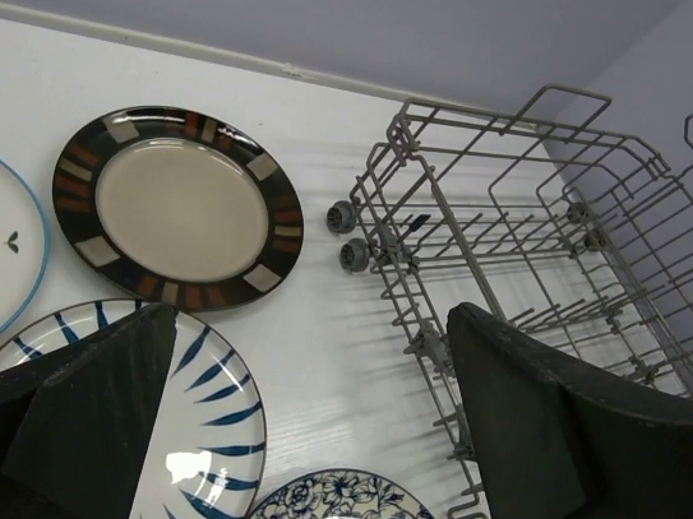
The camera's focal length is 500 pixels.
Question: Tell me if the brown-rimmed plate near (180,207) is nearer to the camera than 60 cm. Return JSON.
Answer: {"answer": true}

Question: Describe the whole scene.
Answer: Four plates with different patterns lie on a white surface, to the left of and below a grey wire rack with small wheels. A plain pale wall runs along the back. Two dark gripper fingers reach in from the bottom corners, and neither is clearly holding anything.

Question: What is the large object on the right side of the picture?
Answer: It is a grey wire dish rack with small wheels, like one from a dishwasher.

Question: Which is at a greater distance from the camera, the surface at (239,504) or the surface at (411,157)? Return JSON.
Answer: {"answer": "surface at (411,157)"}

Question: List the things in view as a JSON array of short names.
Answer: ["plate with a dark brown patterned rim", "white plate with blue stripes", "white plate with a blue rim and a small leaf design", "plate with a blue floral pattern", "grey wire dish rack", "white surface", "wall", "dark gripper fingers"]

